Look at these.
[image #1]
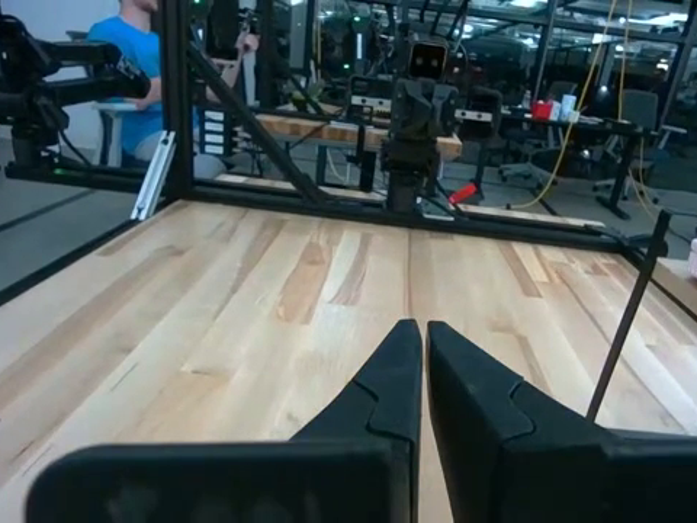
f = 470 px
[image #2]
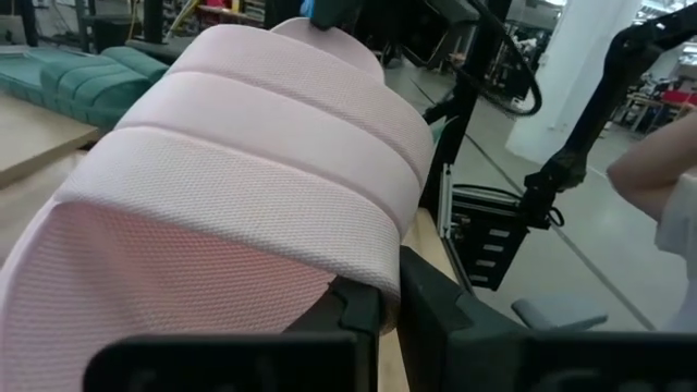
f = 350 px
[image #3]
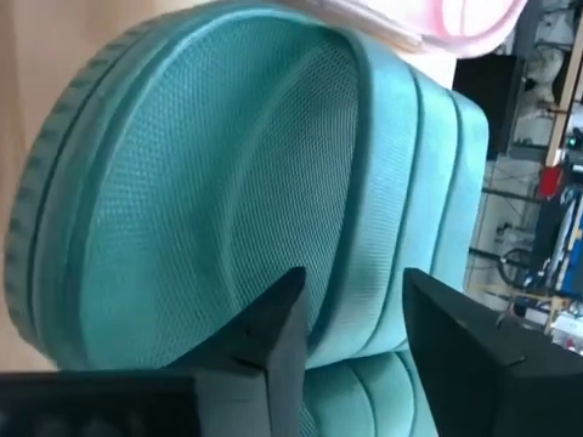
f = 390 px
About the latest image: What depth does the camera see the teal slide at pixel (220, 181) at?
10.7 cm

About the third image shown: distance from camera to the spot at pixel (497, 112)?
214.2 cm

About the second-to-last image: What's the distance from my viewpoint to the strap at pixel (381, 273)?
8.2 cm

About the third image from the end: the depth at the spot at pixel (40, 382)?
35.8 cm

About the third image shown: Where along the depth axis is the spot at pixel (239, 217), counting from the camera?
11.1 cm

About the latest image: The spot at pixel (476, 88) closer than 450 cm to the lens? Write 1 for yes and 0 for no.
1

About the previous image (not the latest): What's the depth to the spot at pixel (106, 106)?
43.9 cm

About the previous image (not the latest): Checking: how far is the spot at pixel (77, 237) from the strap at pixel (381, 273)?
9.6 cm

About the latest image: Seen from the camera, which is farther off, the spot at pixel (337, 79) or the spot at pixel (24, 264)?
The spot at pixel (337, 79)

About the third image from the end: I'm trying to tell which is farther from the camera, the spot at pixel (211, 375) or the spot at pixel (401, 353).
The spot at pixel (211, 375)

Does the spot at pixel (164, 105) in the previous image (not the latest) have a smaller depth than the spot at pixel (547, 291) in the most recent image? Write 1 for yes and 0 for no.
1

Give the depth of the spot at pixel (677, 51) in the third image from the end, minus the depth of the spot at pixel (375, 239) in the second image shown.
377.8 cm

